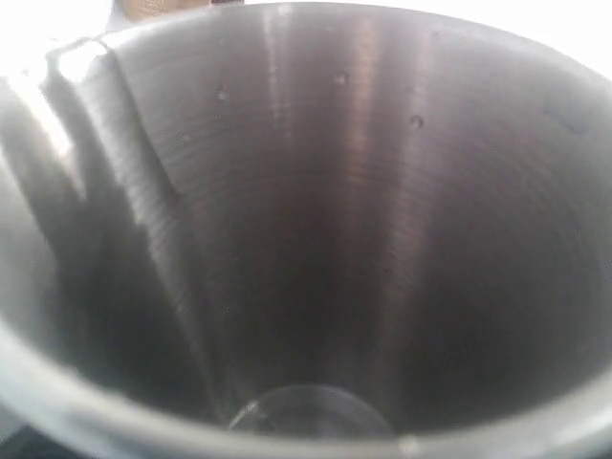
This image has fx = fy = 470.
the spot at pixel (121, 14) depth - 35.2 centimetres
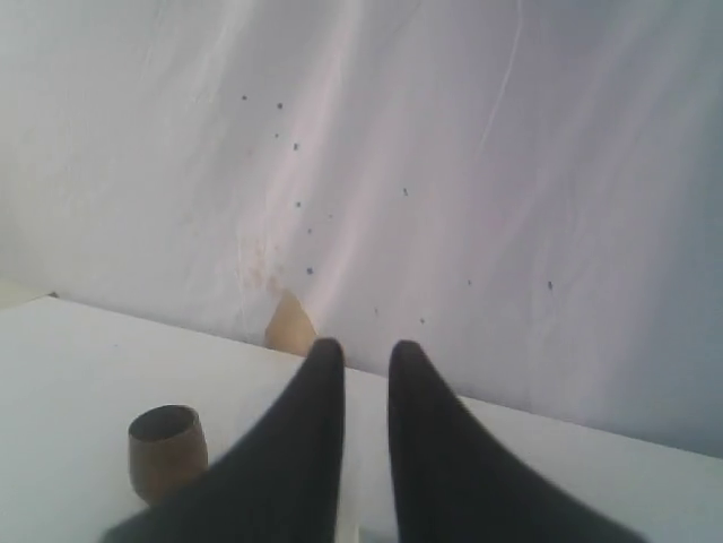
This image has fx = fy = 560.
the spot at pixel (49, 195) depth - 117.1 centimetres
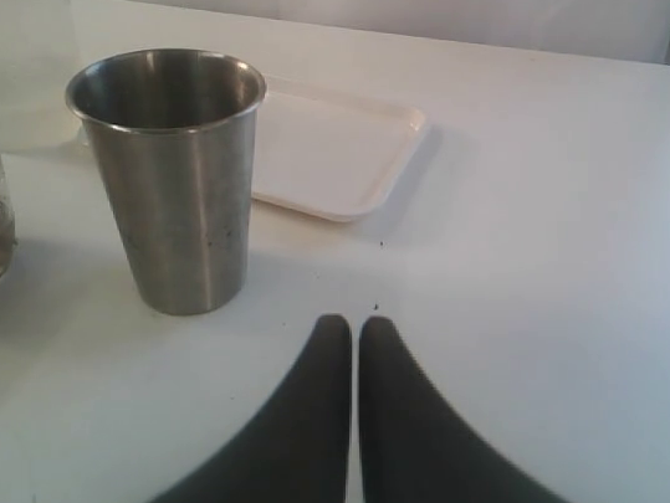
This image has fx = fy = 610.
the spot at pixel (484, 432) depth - 28.9 centimetres
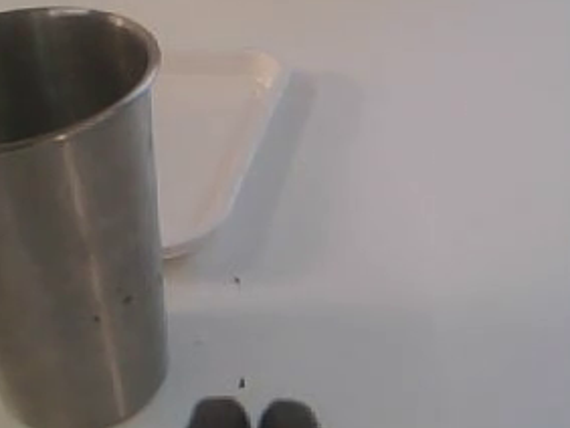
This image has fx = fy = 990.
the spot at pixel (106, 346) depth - 32.0 centimetres
